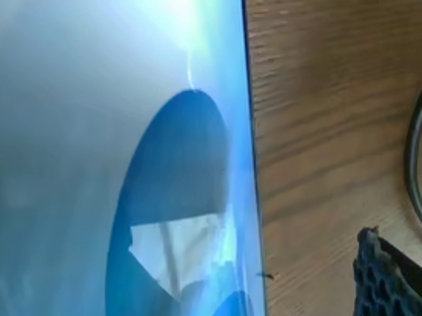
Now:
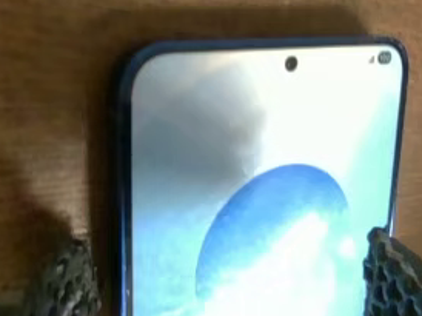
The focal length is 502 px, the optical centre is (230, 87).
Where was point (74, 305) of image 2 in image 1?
on the gripper
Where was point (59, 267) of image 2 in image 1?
on the gripper
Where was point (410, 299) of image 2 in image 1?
on the gripper
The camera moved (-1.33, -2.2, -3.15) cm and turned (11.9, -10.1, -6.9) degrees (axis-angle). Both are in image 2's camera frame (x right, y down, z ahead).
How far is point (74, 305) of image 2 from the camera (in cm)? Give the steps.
In image 1: it moves with the camera, so can't triangulate
Depth by eye ≈ 9.0 cm
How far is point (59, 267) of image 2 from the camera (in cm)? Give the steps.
In image 1: it moves with the camera, so can't triangulate
Depth by eye ≈ 8.3 cm
